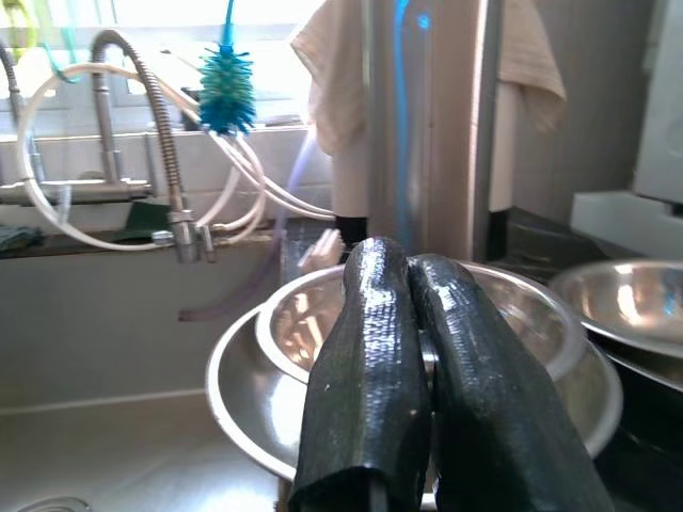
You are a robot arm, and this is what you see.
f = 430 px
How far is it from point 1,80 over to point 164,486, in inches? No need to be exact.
Roughly 19 inches.
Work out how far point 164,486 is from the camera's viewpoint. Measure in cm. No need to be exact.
Roughly 46 centimetres.
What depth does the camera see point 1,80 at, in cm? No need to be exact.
Roughly 48 centimetres.
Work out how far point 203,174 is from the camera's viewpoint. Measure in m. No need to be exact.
Roughly 0.55 metres.
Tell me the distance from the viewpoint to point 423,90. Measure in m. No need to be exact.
Roughly 0.34 metres.
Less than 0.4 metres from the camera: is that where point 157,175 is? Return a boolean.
False
